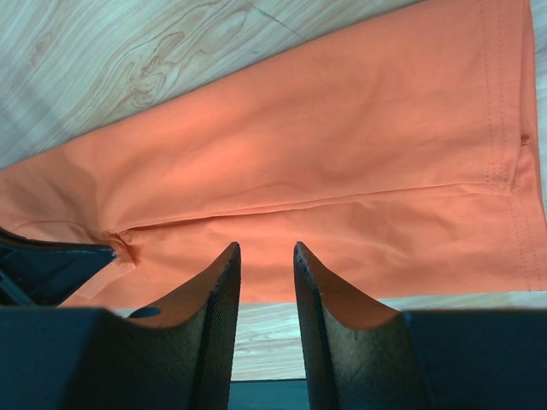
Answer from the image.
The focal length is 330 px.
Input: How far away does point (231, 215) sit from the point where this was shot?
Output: 31.1 cm
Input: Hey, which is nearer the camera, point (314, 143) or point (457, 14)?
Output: point (457, 14)
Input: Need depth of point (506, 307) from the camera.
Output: 26.1 cm
